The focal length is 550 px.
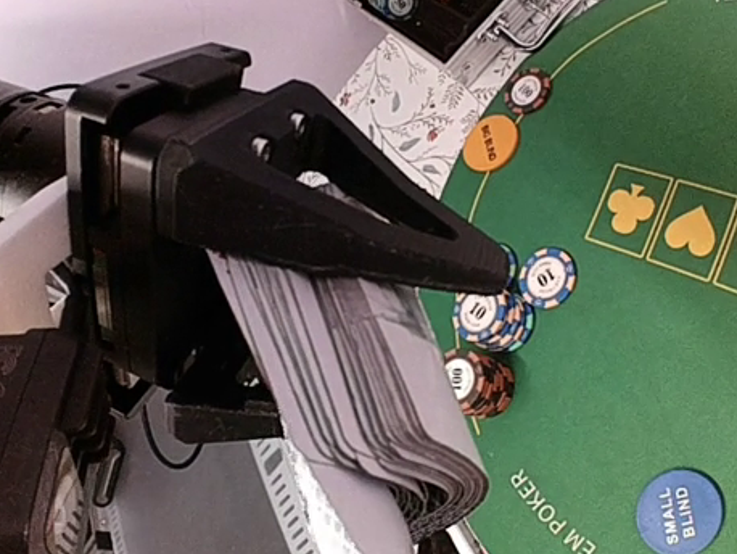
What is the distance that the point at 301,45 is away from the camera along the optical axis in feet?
1.969

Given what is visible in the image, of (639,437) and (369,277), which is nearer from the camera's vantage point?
(369,277)

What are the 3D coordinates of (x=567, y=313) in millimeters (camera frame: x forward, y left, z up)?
(326, -123, -23)

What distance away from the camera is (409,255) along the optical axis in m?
0.118

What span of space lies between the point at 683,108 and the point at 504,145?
0.137m

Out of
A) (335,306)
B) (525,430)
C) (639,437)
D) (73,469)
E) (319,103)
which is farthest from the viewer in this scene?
(525,430)

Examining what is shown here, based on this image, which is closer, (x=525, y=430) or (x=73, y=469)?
(x=73, y=469)

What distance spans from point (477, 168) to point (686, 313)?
196 millimetres

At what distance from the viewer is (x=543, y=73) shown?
388mm

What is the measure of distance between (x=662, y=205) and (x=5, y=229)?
1.070ft

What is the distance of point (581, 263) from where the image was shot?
329 mm

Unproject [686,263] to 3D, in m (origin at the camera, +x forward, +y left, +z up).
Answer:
(0.279, -0.182, 0.008)

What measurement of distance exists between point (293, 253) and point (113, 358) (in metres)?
0.066

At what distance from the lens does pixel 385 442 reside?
0.294 feet

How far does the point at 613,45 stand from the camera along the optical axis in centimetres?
35.2

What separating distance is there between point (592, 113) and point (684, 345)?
176 millimetres

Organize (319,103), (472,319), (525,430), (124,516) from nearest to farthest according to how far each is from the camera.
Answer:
(319,103), (525,430), (472,319), (124,516)

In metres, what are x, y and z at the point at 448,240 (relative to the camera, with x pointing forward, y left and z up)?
(0.135, -0.020, 0.009)

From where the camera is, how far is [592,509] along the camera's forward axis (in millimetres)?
275

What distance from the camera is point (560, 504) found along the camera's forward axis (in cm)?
29.0

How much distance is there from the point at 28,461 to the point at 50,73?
22.79 inches

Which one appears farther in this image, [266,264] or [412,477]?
[266,264]

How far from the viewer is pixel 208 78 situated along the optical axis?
0.123 metres
